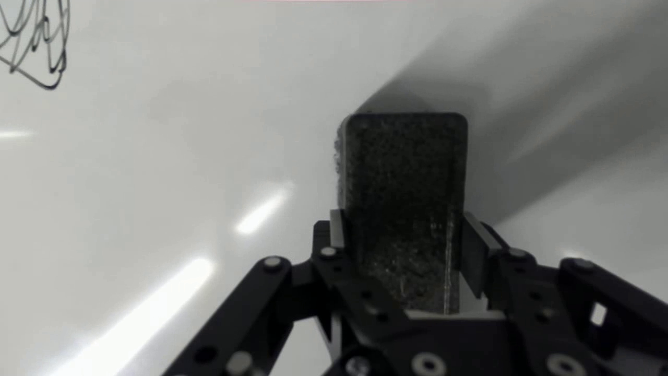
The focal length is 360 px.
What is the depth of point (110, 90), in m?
0.188
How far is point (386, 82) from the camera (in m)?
0.171
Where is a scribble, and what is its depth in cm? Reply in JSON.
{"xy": [36, 42], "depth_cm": 18.7}
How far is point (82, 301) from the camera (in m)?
0.216
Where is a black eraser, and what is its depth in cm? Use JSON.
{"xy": [406, 172], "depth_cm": 14.6}
